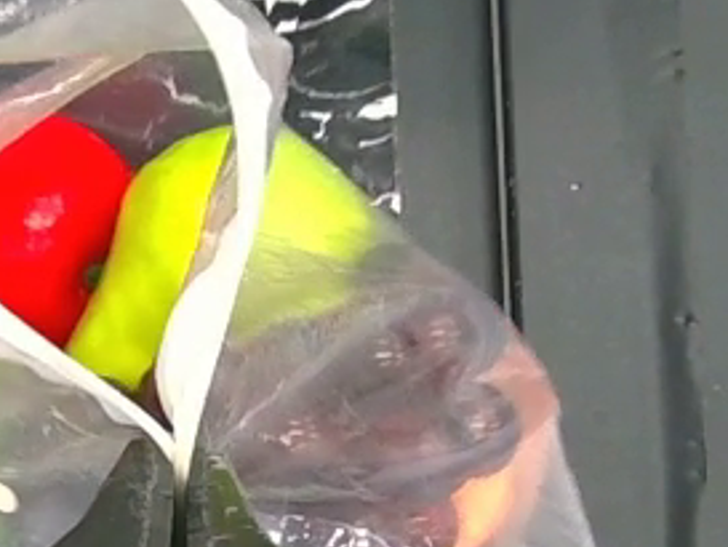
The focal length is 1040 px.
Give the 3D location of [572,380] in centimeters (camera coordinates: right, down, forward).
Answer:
(7.1, 3.8, 37.7)

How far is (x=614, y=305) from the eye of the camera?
0.38 metres

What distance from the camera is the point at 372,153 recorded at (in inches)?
15.29

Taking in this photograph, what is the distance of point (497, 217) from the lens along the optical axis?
390 mm

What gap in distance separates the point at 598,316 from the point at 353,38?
0.440 ft

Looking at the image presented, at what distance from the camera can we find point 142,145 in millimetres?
380

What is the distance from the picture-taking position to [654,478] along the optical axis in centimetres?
37.3

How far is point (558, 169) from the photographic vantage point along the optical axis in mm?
390

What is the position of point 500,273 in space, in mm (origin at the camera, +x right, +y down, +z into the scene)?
(47, 0, 387)

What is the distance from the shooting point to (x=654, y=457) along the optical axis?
1.228ft

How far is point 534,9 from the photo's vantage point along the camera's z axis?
400mm

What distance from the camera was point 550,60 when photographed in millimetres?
397

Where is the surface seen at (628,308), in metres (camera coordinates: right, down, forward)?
(0.091, 0.013, 0.383)
